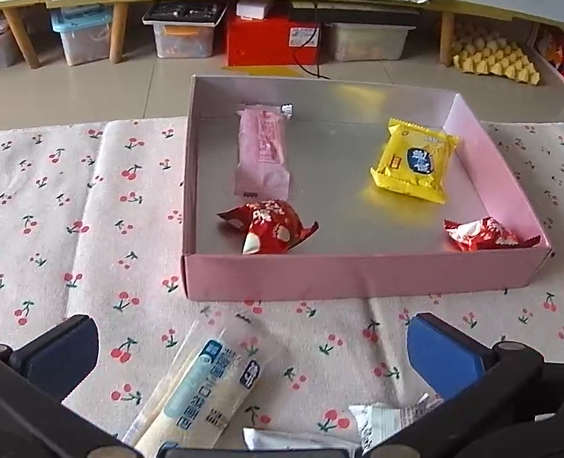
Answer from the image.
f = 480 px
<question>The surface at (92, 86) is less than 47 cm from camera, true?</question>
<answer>No</answer>
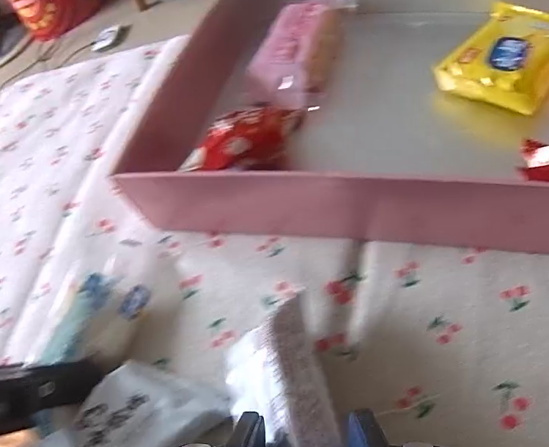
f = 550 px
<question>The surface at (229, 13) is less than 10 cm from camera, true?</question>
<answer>No</answer>
